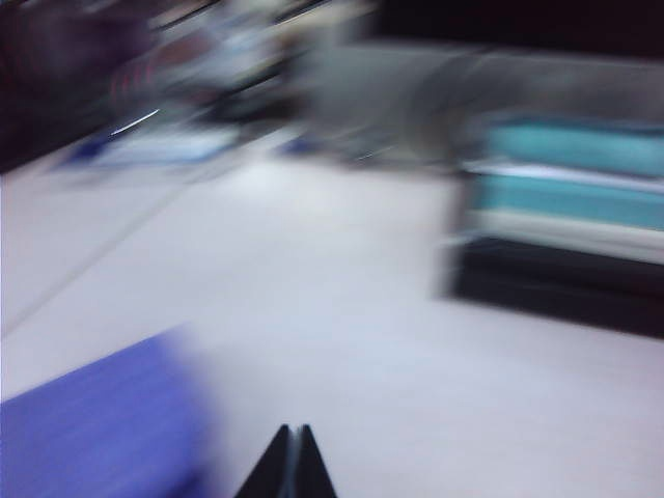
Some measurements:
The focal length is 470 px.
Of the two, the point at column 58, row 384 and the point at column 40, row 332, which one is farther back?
point at column 40, row 332

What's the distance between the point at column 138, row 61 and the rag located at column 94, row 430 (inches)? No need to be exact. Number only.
22

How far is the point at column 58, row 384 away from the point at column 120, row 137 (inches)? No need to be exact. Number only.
19

